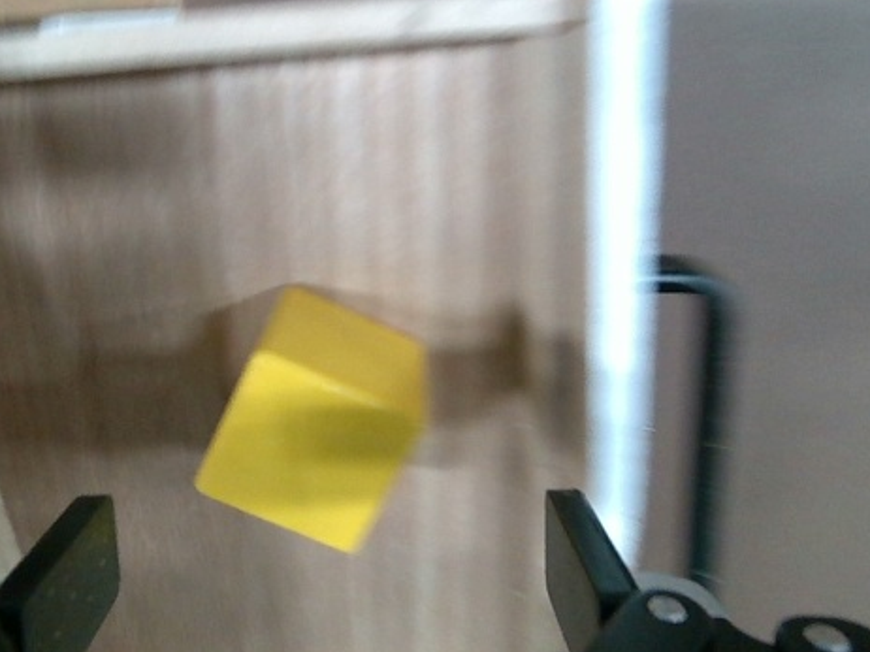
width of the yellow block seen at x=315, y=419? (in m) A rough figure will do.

0.05m

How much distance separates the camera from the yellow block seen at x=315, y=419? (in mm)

184mm

